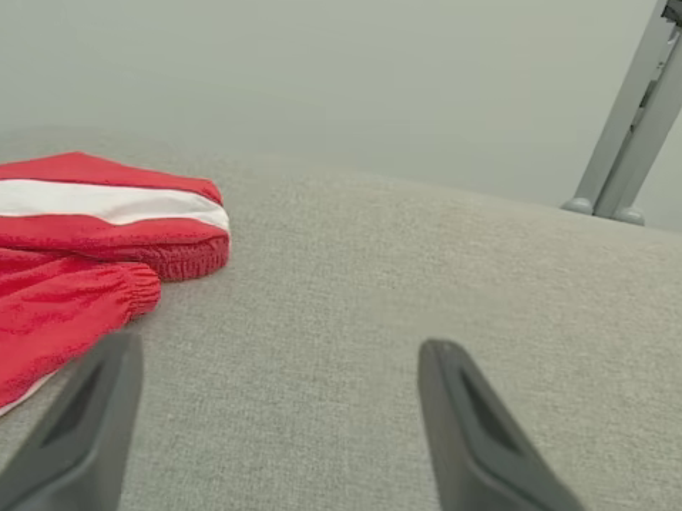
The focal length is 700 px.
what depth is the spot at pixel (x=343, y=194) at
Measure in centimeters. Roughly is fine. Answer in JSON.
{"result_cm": 50}
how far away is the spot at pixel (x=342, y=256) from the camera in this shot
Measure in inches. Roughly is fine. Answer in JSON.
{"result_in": 16}
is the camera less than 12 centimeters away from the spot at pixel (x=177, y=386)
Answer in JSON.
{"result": false}
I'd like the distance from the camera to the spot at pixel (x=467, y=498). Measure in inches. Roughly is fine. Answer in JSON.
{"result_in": 3}
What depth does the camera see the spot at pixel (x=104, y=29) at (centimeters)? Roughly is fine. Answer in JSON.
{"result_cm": 87}
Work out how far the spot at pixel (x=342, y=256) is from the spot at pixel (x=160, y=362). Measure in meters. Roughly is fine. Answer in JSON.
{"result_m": 0.14}
